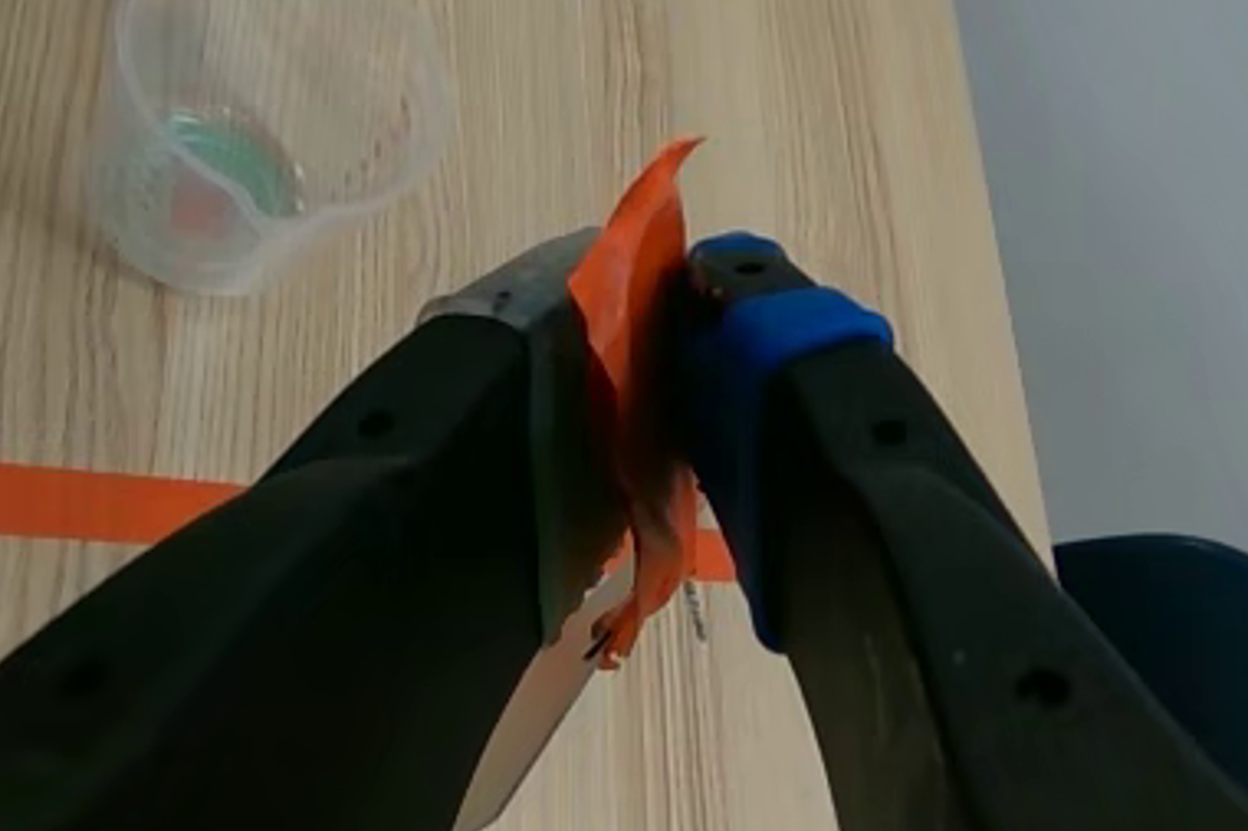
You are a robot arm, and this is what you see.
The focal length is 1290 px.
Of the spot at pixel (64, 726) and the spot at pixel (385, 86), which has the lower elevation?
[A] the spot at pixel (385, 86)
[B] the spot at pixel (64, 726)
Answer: A
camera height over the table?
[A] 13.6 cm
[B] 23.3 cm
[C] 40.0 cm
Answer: C
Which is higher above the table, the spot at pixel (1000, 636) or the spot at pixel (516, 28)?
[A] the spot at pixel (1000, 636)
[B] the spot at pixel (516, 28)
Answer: A
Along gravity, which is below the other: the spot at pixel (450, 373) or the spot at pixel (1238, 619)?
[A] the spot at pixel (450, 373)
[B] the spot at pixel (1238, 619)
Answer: B
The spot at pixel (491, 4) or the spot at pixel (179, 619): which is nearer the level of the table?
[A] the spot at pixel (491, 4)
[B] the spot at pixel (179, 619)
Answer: A
